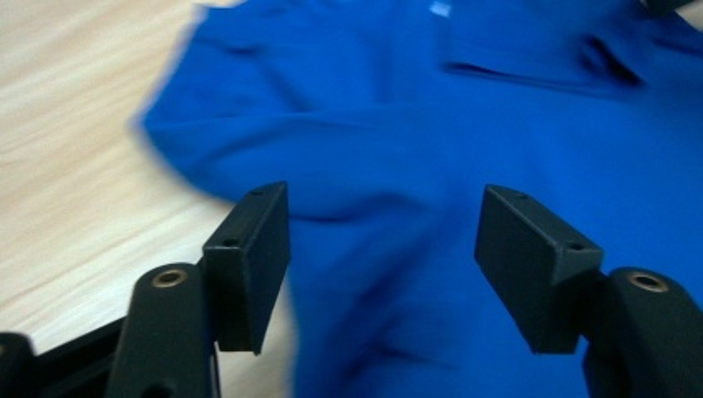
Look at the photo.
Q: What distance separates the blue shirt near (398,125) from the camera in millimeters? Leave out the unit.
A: 178
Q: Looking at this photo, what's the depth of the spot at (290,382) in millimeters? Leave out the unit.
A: 137
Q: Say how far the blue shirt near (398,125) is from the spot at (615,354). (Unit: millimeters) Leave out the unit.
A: 134
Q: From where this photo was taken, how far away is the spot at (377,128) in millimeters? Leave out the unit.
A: 175
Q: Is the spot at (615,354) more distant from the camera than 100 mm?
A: no
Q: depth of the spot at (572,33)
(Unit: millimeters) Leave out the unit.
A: 213
